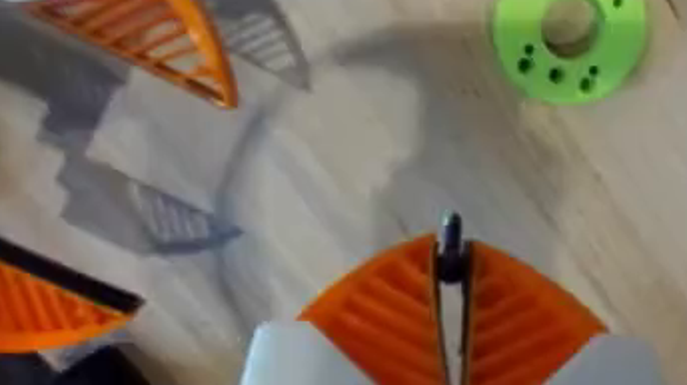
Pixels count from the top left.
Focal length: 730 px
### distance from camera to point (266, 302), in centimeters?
about 47.5 centimeters

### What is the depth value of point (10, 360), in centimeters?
about 147.2 centimeters

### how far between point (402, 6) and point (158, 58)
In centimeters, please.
about 18.6 centimeters

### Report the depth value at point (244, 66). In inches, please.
about 17.5 inches

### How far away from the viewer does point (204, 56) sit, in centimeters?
about 28.0 centimeters

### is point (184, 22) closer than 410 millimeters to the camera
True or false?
true

